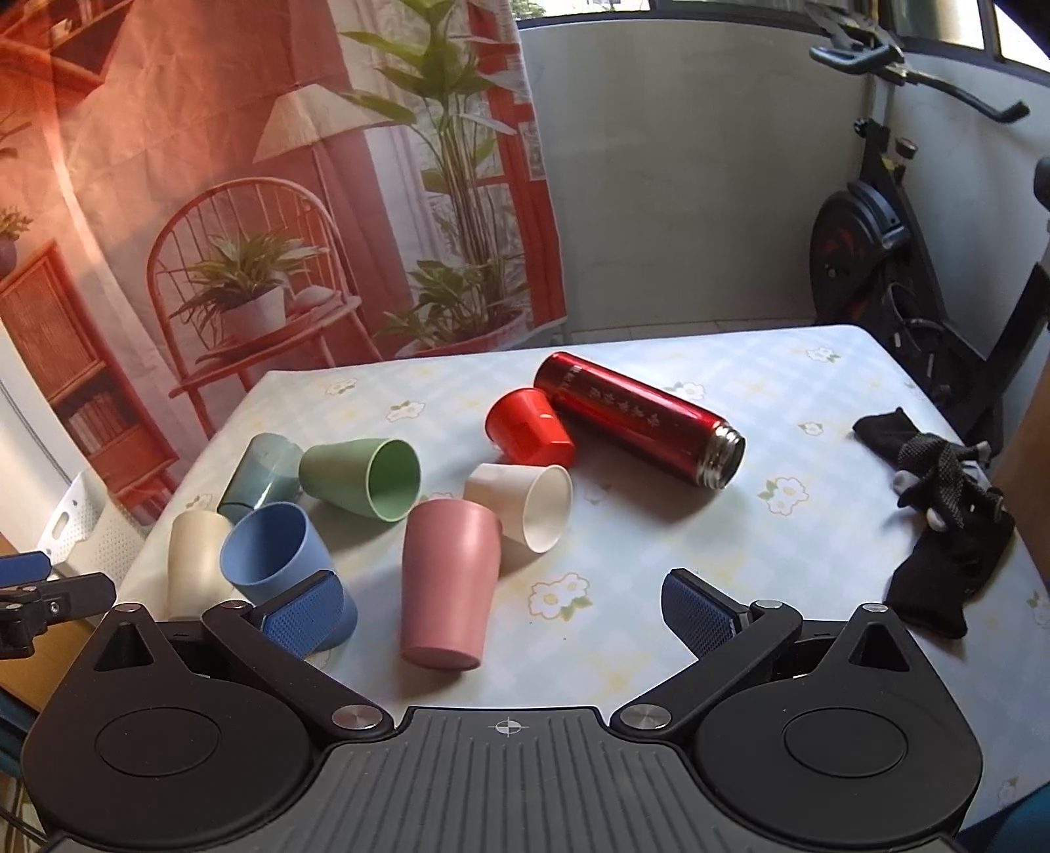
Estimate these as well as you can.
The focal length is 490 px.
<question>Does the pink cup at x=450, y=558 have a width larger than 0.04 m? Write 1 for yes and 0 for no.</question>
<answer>1</answer>
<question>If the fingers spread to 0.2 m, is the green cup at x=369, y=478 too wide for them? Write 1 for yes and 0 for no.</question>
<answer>0</answer>
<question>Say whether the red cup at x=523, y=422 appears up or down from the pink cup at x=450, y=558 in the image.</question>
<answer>Up.</answer>
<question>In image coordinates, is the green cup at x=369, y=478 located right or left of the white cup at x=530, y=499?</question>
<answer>Left.</answer>
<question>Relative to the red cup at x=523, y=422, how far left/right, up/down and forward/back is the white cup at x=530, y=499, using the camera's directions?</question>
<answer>Right 0.003 m, down 0.060 m and back 0.057 m.</answer>
